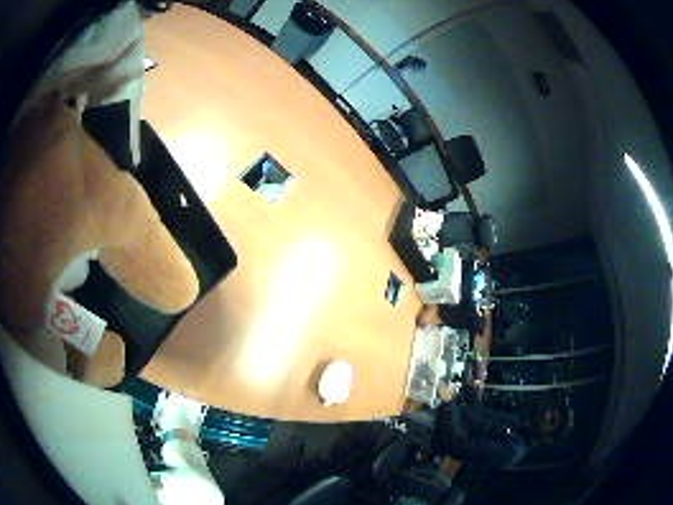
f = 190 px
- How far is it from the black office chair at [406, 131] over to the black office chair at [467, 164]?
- 1733 mm
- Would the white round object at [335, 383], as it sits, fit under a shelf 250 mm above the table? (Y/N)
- Y
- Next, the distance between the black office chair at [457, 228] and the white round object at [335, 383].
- 2086 mm
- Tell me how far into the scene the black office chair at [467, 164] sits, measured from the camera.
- 862 mm
